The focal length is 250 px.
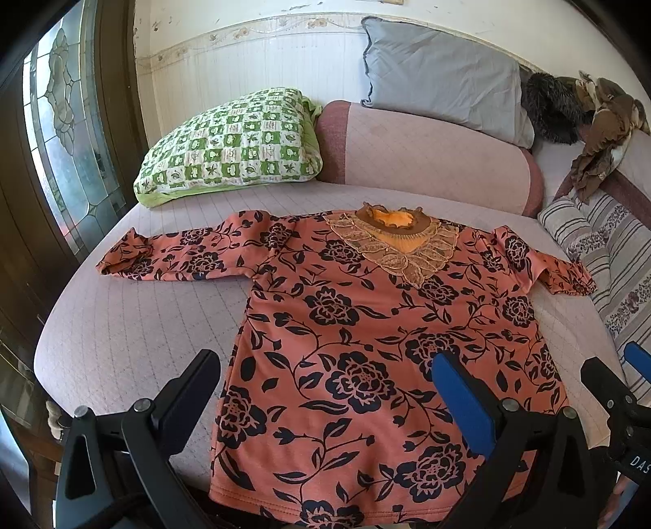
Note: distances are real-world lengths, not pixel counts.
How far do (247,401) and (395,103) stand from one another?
0.884 metres

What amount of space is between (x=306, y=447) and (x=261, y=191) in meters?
0.594

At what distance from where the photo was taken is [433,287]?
39.6 centimetres

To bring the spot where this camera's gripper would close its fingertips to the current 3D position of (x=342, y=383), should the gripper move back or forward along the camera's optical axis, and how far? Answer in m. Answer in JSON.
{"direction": "forward", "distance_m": 0.127}

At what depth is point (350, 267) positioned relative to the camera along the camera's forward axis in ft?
1.381

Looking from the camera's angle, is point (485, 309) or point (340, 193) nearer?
point (485, 309)

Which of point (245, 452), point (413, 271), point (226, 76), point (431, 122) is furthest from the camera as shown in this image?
point (226, 76)

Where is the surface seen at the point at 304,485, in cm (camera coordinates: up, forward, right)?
(-21.1, 18.7, -2.0)

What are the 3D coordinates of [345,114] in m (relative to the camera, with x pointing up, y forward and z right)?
(0.516, 0.662, 0.067)

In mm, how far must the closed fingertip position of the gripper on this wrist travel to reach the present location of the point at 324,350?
161

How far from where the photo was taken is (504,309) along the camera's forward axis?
0.356m

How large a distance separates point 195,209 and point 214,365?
0.590 metres

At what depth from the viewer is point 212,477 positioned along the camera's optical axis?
17.8 cm

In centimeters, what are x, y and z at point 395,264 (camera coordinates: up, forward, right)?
(2.4, 43.1, 12.7)

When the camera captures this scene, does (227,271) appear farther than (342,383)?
Yes

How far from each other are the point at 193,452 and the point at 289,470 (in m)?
0.114

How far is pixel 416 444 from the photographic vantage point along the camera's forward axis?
207 mm

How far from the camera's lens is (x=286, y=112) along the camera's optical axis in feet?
1.909

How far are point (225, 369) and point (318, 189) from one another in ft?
1.715

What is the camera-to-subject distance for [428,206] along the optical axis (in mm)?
612

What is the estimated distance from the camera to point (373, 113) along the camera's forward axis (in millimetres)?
651

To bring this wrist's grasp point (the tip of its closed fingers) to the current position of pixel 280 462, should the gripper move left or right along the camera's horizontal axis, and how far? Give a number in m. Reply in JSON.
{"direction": "left", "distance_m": 0.046}

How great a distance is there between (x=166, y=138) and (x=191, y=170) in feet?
0.704

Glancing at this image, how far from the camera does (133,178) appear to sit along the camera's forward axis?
34.11 inches

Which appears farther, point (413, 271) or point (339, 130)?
point (339, 130)

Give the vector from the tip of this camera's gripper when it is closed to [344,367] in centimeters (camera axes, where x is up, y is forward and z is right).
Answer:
(-6.6, 13.7, 2.3)

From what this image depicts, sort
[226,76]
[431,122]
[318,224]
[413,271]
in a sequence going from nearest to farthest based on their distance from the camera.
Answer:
[413,271]
[318,224]
[431,122]
[226,76]
